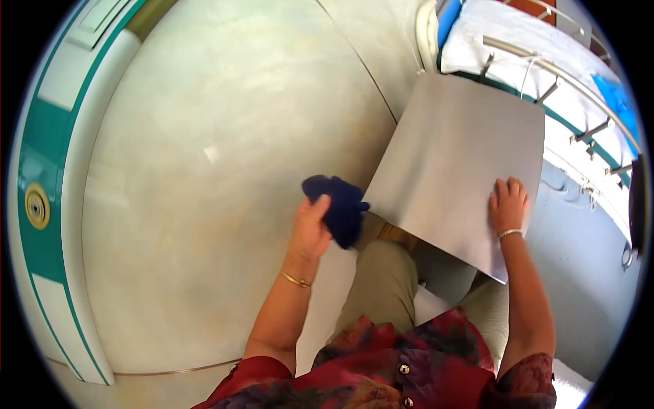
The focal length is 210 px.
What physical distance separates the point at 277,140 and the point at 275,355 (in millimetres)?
406

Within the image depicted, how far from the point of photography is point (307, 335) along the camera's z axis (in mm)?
826

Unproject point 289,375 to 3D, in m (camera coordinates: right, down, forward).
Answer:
(-0.057, 0.255, 0.236)

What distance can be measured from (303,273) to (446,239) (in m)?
0.787

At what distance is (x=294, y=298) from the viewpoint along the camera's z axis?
310mm

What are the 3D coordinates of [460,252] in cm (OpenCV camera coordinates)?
(62.7, 21.5, 82.9)

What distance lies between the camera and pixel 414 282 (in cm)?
46.9

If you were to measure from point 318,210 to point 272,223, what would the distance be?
0.209 meters

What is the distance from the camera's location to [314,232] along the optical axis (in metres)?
0.315

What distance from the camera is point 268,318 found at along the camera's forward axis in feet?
0.951

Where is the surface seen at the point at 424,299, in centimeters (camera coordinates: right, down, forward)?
(24.4, 23.4, 45.1)

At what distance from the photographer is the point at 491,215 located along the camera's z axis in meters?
0.319

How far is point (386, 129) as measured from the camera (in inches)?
25.97

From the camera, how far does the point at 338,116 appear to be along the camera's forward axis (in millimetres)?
504

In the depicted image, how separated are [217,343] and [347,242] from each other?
1.661 ft

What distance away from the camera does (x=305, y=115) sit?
0.440 meters
